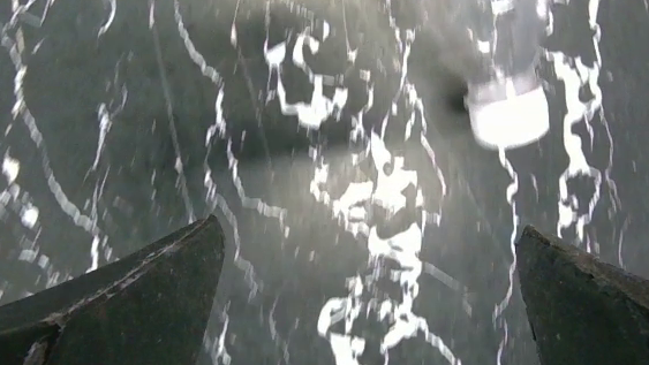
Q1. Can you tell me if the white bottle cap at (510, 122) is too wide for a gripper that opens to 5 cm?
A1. No.

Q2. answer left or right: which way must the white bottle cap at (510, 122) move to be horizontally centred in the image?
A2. Left.

